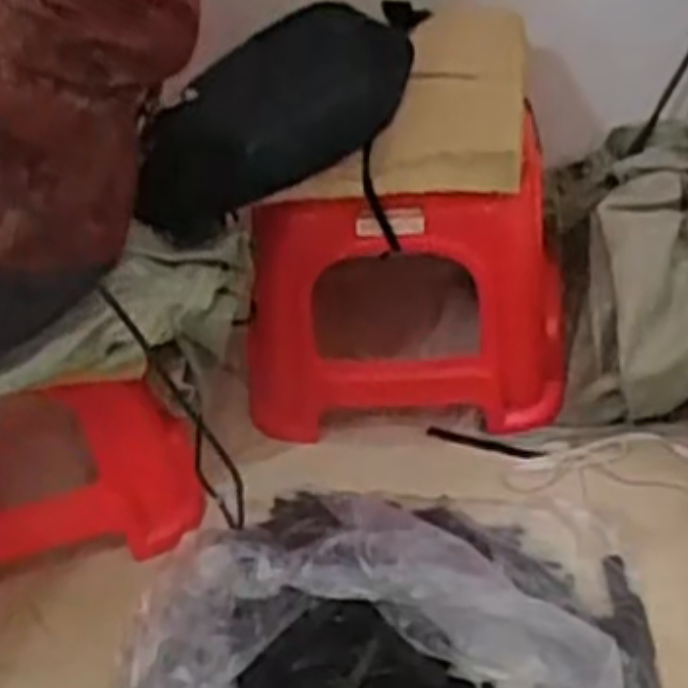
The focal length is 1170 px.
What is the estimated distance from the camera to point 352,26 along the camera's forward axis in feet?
3.489

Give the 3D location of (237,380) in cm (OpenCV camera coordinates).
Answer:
(-10.9, 3.8, 120.5)

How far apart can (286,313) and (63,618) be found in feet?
1.156

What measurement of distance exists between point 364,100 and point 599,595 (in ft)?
1.551

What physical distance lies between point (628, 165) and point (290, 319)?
39.7 centimetres

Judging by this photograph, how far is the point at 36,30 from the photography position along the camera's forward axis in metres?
0.695

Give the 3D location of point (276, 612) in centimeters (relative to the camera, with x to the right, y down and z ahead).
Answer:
(-5.2, 20.8, 88.6)

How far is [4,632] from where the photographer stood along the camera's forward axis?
3.317ft

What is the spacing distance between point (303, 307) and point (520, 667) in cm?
42.3

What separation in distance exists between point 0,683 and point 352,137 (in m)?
0.560

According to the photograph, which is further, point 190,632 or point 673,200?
point 673,200

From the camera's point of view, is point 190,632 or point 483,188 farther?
point 483,188

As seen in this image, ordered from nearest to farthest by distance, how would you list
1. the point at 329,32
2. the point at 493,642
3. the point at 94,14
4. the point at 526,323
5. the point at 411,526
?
the point at 94,14 → the point at 493,642 → the point at 411,526 → the point at 329,32 → the point at 526,323

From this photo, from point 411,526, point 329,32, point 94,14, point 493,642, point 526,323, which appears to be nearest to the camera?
point 94,14

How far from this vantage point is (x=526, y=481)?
1.127 m

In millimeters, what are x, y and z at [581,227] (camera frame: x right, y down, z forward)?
(245, -118, 1231)

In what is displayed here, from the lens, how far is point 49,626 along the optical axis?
1.020 meters

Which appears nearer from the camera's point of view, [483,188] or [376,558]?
[376,558]

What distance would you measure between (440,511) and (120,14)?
0.505 m

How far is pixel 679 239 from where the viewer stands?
115.8cm

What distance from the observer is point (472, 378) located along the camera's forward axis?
113.8 centimetres

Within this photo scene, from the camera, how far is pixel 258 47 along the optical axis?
992 mm

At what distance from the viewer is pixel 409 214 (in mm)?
1023
